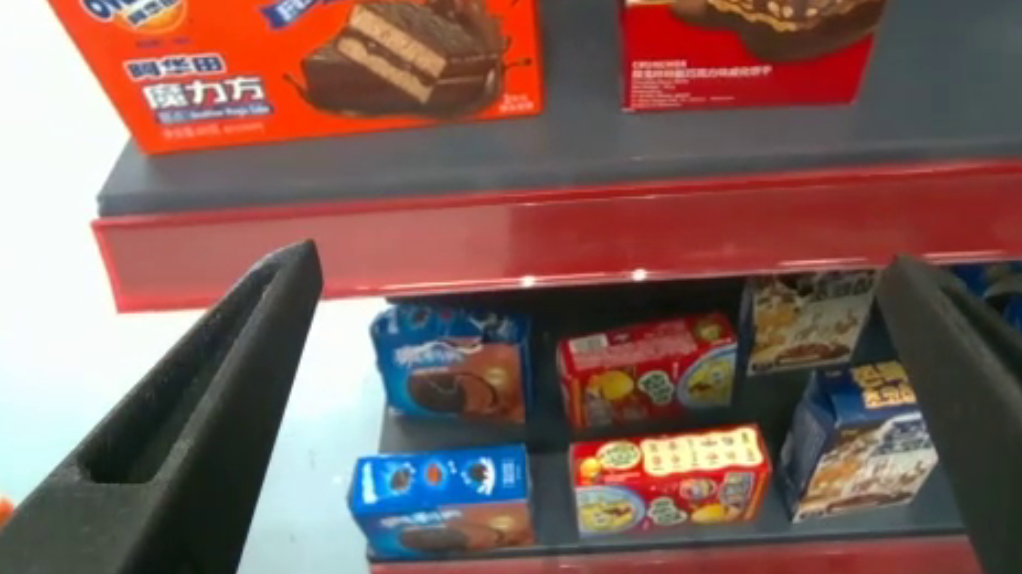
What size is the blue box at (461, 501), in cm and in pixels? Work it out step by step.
Physical span ≈ 12.4 cm
Endpoints: (352, 510), (526, 497)
Span in pixels = √((526 − 352)² + (510 − 497)²) = 174 px
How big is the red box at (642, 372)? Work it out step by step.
Physical span ≈ 14.1 cm
Endpoints: (564, 387), (733, 356)
Span in pixels = √((733 − 564)² + (387 − 356)²) = 172 px
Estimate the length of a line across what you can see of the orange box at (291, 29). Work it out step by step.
Physical span ≈ 16.4 cm
Endpoints: (67, 29), (535, 29)
Span in pixels = 535 − 67 = 468 px
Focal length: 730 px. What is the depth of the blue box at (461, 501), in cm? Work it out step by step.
Distance from the camera = focal length × physical span / span in pixels = 730 × 12.4 / 174 = 52.0 cm
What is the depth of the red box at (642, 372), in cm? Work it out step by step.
Distance from the camera = focal length × physical span / span in pixels = 730 × 14.1 / 172 = 59.8 cm
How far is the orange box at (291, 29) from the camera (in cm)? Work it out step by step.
Distance from the camera = focal length × physical span / span in pixels = 730 × 16.4 / 468 = 25.6 cm
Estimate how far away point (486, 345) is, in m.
0.589
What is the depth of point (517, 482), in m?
0.513
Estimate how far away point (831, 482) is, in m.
0.523
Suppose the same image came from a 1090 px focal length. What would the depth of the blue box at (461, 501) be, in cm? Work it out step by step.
Distance from the camera = focal length × physical span / span in pixels = 1090 × 12.4 / 174 = 77.7 cm
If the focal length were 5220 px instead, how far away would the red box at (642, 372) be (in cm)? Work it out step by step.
Distance from the camera = focal length × physical span / span in pixels = 5220 × 14.1 / 172 = 427.9 cm
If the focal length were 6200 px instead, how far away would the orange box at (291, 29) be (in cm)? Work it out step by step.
Distance from the camera = focal length × physical span / span in pixels = 6200 × 16.4 / 468 = 217.3 cm
